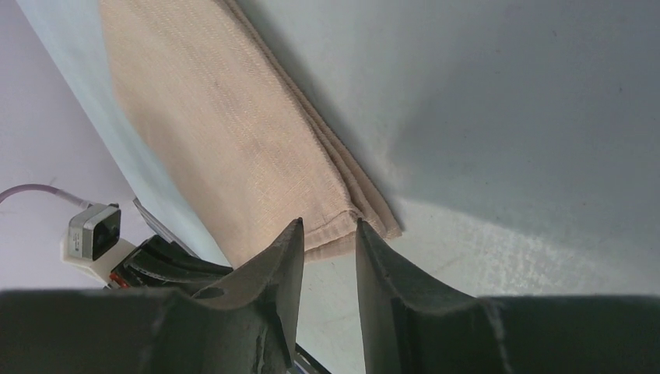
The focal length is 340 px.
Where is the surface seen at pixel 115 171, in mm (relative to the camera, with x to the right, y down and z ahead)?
(-500, -36, 766)

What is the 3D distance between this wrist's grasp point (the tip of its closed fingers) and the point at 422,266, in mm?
52

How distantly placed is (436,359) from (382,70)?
3.81 inches

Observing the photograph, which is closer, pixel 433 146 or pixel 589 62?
pixel 589 62

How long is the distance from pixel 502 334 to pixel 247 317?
34mm

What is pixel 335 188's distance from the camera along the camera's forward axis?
168mm

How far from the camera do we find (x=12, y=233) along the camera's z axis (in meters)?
0.660

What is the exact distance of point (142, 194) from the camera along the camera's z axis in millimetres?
653

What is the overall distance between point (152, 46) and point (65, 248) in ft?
0.712

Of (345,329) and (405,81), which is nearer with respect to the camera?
(405,81)

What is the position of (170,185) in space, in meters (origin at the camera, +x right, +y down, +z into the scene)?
(-0.214, -0.003, 0.443)

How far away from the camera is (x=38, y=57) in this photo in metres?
0.604

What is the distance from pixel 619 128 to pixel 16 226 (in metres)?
0.915

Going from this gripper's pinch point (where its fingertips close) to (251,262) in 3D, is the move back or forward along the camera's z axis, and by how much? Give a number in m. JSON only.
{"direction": "back", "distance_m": 0.055}

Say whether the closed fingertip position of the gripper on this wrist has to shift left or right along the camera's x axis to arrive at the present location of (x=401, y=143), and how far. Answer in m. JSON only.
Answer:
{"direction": "right", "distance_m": 0.028}

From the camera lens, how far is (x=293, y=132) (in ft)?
0.559

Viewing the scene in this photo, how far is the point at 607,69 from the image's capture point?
0.076 metres

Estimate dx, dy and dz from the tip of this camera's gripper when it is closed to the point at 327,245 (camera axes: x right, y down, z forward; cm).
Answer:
(-0.2, 1.8, 5.5)

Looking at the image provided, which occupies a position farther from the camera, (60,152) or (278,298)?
(60,152)

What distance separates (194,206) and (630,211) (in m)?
0.361

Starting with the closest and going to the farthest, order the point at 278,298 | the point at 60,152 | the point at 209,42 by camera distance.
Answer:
1. the point at 278,298
2. the point at 209,42
3. the point at 60,152

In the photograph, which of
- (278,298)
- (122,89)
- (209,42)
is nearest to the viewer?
(278,298)

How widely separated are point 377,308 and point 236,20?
13.7 cm

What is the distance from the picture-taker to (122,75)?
295 millimetres

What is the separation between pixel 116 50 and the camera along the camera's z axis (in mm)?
272

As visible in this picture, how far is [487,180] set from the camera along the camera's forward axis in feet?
0.371

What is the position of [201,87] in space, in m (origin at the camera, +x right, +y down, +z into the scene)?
(-0.084, -0.064, 0.214)
